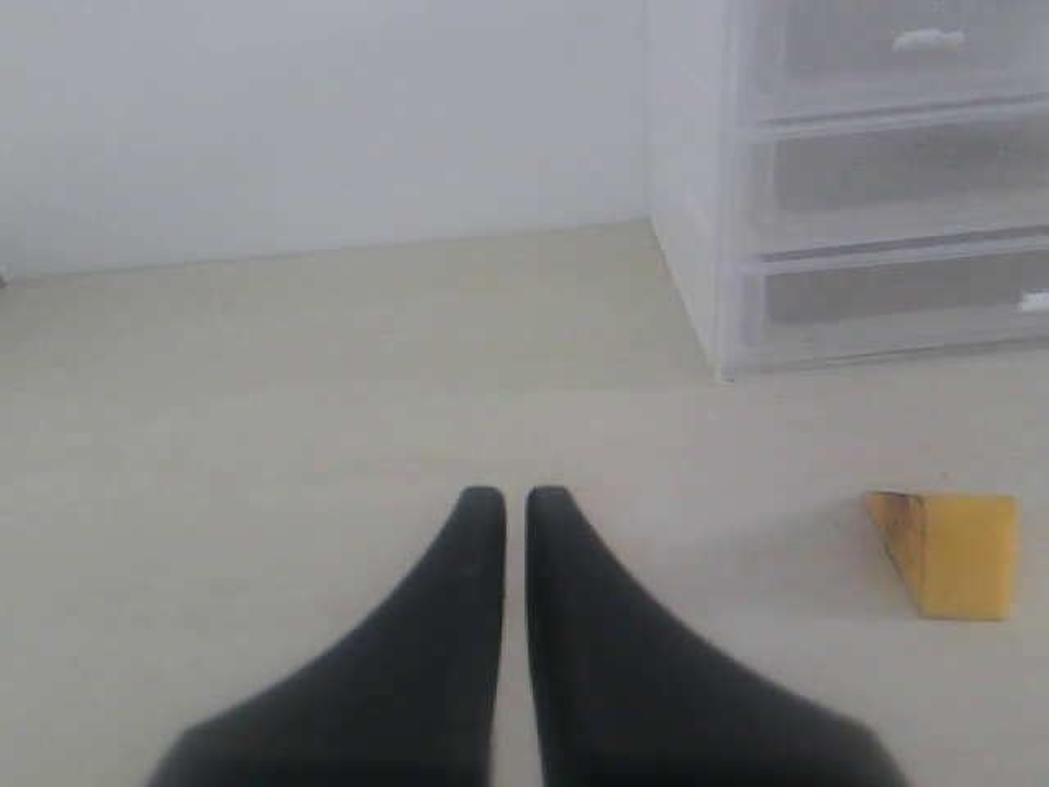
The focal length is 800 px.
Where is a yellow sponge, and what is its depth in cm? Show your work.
Position in the image: (948, 541)
Opposite edges: (936, 616), (941, 495)
Apparent span = √((941 - 936)² + (616 - 495)²) = 121 px
True span ≈ 5.0 cm
Distance = focal length × true span / apparent span = 800 × 5.0 / 121 = 33.1 cm
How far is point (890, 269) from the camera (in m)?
0.443
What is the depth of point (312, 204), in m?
0.674
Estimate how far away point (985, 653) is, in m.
0.307
